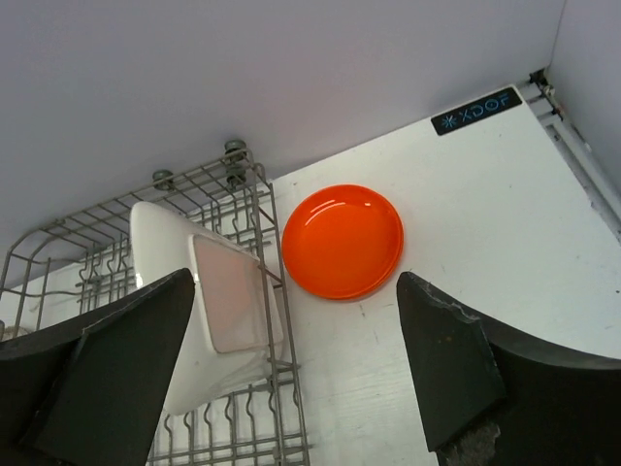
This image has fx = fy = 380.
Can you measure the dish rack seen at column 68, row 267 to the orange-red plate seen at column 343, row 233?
approx. 50.0 centimeters
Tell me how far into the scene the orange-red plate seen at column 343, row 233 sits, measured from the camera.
approx. 48.6 centimeters
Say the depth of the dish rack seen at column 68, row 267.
approx. 65.8 centimeters
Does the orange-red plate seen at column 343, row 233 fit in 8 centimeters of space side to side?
no
